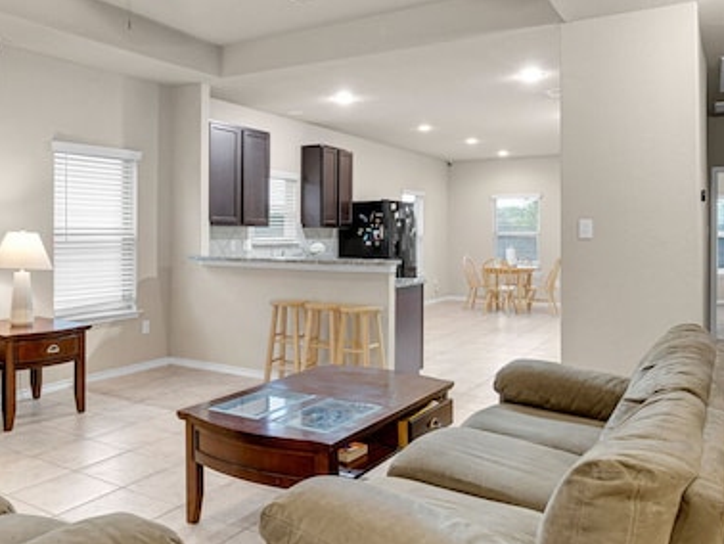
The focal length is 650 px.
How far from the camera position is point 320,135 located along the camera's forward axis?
834 centimetres

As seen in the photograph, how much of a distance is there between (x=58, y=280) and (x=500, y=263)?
772cm

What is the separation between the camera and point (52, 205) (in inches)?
188

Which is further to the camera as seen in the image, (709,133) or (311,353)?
(709,133)

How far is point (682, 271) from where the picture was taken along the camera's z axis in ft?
12.7

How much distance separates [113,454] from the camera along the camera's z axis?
3.55 meters

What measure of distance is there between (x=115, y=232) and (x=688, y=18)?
437 cm

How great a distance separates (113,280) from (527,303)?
6.90 metres

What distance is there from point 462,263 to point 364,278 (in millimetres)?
7252

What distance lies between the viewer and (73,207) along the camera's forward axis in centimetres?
499

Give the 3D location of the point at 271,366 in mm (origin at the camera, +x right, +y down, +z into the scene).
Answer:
(-741, 751, 5254)

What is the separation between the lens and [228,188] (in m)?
6.15

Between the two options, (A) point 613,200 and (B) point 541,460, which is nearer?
(B) point 541,460

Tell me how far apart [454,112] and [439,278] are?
508 cm

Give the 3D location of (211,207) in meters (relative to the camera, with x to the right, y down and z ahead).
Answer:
(-1.41, -0.60, 5.98)

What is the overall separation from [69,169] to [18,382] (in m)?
1.65

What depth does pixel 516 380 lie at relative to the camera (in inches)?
118

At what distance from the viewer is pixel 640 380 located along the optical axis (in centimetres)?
207

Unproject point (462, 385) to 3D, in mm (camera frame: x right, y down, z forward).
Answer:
(784, 897, 5398)

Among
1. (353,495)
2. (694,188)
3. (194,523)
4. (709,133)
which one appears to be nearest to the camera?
(353,495)

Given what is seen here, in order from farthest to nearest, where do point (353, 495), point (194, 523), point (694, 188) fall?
point (694, 188)
point (194, 523)
point (353, 495)

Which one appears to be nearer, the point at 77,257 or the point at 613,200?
the point at 613,200

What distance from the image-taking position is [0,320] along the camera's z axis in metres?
4.38
